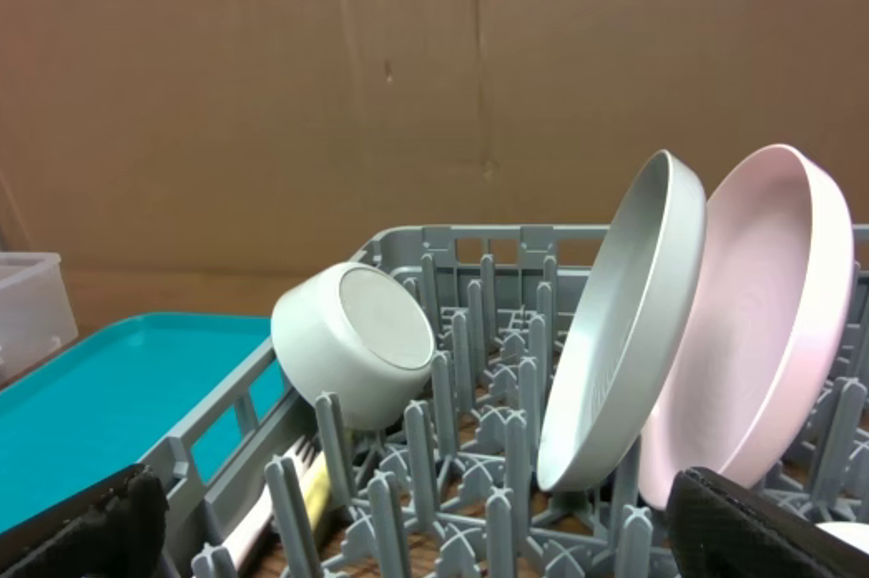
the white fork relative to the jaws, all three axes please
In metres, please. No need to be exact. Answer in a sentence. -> Seen from the gripper's frame, the fingertips reach the white fork by moving 0.09 m left, 0.17 m down and 0.13 m forward.
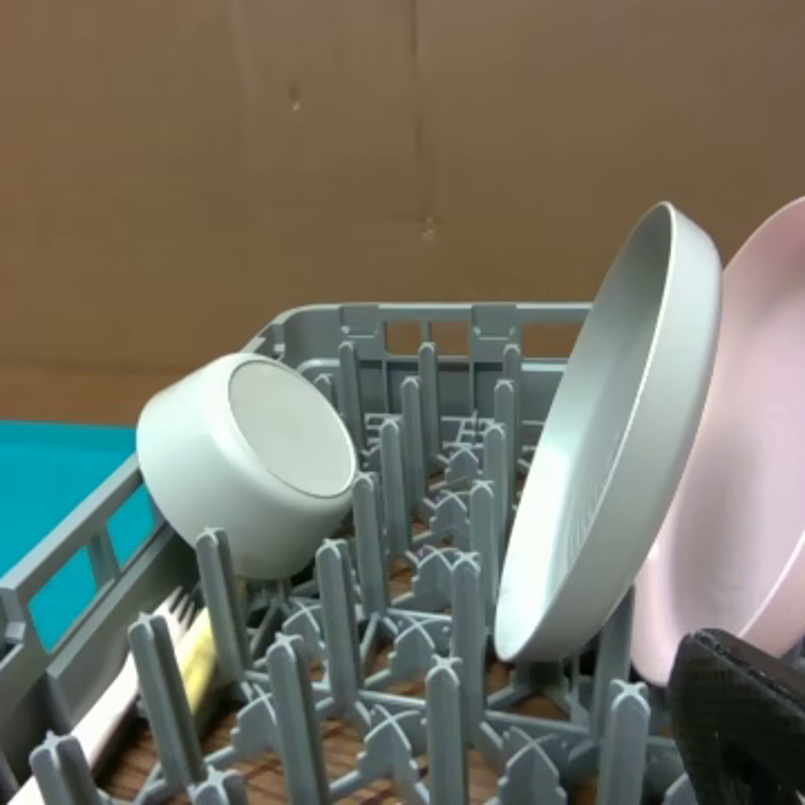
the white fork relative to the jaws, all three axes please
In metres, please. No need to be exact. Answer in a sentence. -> Seen from the gripper's frame, the fingertips reach the white fork by moving 0.09 m left, 0.17 m down and 0.13 m forward.
